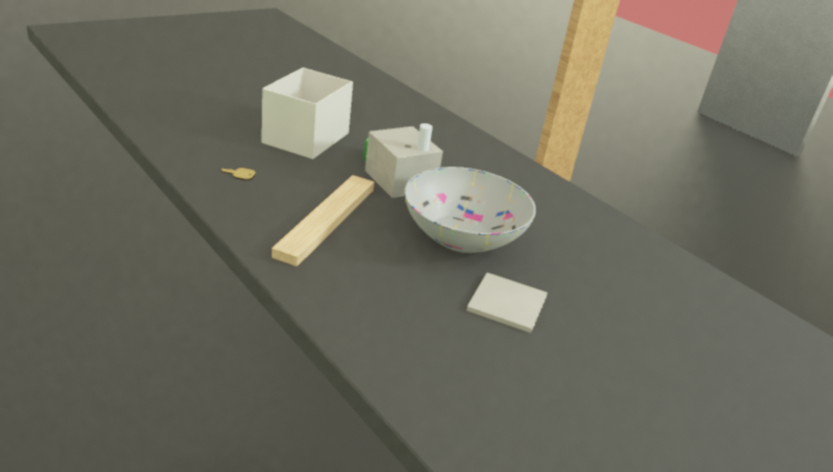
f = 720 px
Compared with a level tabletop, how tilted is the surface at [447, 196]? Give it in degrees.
48

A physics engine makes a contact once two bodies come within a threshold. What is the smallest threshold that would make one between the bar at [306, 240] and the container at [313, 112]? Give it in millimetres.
91

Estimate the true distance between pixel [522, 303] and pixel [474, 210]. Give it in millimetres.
196

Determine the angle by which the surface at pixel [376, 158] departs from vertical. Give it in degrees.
0

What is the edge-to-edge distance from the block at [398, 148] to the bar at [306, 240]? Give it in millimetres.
16

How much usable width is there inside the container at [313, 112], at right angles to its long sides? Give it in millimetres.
87

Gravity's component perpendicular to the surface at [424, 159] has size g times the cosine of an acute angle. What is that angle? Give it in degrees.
90

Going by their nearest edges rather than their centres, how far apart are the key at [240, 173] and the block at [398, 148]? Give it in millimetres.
163

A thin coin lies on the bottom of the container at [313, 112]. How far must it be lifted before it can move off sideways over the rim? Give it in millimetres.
86

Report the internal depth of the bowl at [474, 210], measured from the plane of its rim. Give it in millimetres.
53

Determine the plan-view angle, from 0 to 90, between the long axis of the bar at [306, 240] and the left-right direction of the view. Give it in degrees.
69

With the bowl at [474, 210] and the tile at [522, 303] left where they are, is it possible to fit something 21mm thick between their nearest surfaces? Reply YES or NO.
YES

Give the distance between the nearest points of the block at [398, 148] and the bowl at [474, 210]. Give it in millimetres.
37

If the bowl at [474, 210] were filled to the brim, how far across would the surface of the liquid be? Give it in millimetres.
166

